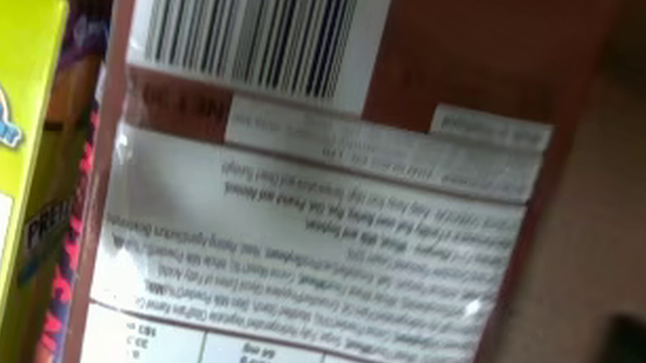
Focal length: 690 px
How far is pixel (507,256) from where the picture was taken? In this image, the depth of pixel (507,256) is roughly 11.4 cm.
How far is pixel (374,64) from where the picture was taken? In this image, the depth of pixel (374,64) is roughly 10.1 cm.
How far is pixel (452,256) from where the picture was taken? In this image, the depth of pixel (452,256) is roughly 11.3 cm.
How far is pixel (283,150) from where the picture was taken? In this image, the depth of pixel (283,150) is roughly 10.5 cm.
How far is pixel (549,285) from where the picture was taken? In this image, the depth of pixel (549,285) is roughly 14.4 cm.
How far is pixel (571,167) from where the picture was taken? In this image, the depth of pixel (571,167) is roughly 13.5 cm.
